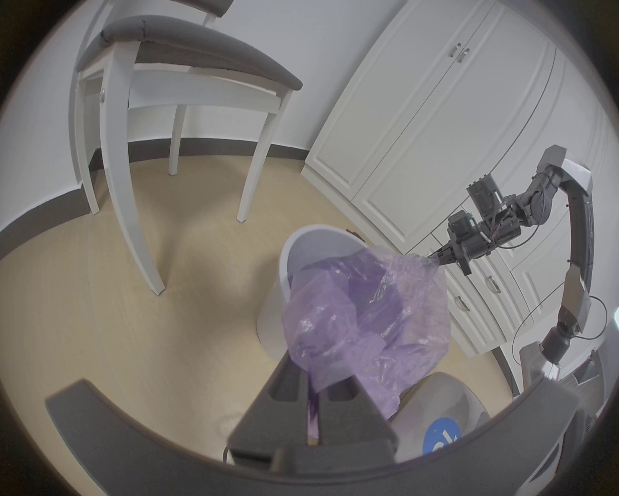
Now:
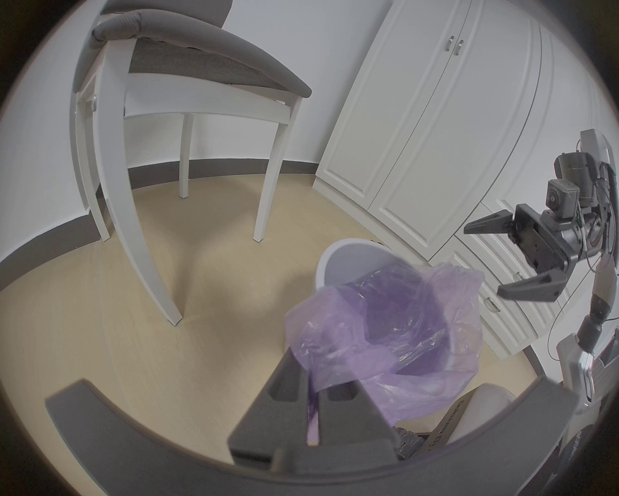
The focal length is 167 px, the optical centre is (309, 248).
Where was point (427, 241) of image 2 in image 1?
[405, 236]
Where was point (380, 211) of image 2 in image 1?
[363, 203]
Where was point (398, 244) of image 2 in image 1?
[377, 237]
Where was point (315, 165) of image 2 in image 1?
[306, 152]
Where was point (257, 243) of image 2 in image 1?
[240, 224]
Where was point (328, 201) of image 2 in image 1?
[314, 189]
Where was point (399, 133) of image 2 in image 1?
[390, 130]
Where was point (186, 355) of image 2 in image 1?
[167, 323]
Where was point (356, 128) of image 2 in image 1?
[348, 121]
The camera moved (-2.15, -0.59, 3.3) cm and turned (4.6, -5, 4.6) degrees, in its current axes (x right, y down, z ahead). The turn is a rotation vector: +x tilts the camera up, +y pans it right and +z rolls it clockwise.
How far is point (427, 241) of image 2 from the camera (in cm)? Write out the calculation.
In image 1: (405, 236)
Lens distortion: too large to triangulate
Estimated depth: about 68.3 cm
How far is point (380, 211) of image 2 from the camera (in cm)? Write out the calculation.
In image 1: (363, 203)
Lens distortion: small
Without the rotation = (363, 203) rotated by (-4.6, 5, -4.6) degrees = (375, 211)
Disparity in x = 375 - 380 = -5 px, too small to triangulate
Estimated depth: about 79.4 cm
